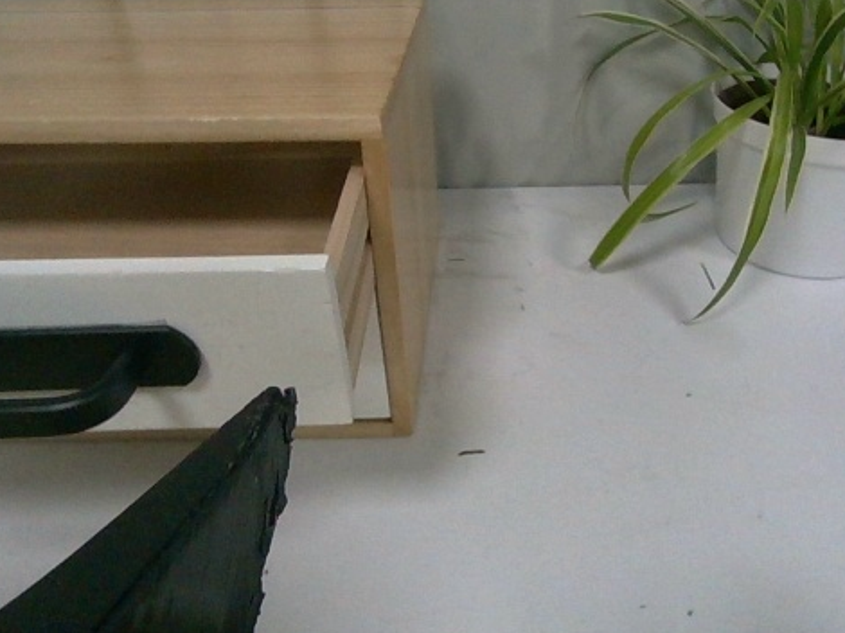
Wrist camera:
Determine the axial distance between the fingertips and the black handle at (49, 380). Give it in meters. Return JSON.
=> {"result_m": 0.124}
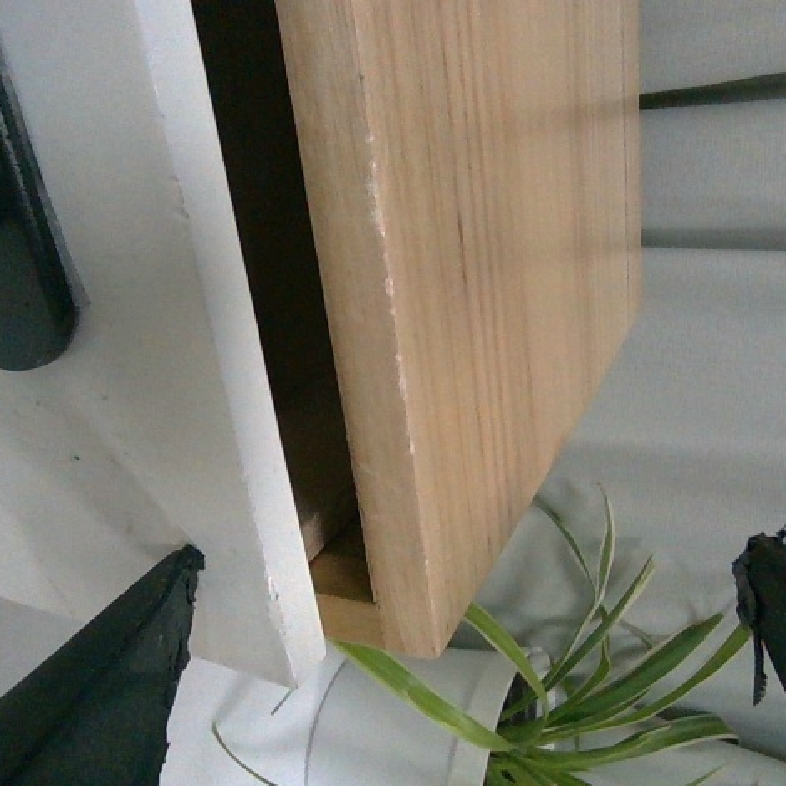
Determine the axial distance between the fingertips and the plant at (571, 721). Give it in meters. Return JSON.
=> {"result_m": 0.214}
